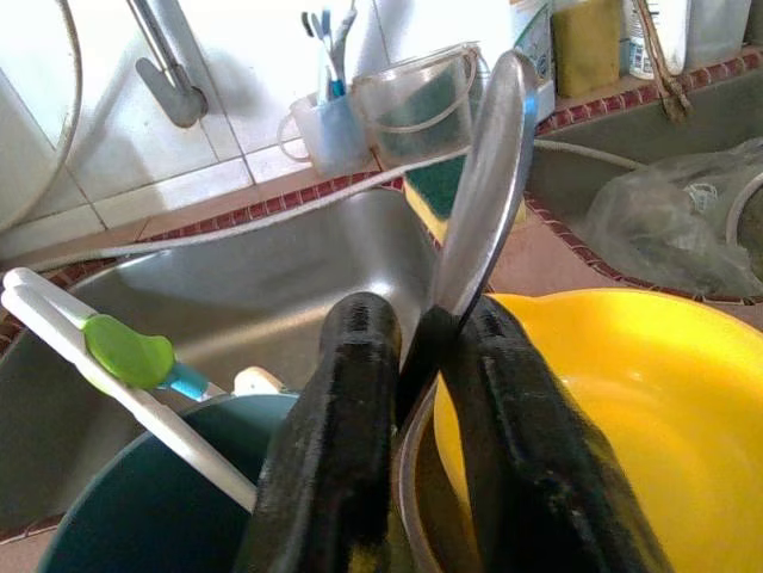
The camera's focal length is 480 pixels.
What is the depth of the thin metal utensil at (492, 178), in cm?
8.6
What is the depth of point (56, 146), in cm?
50.3
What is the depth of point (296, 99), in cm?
52.7
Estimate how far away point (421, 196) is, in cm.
37.6
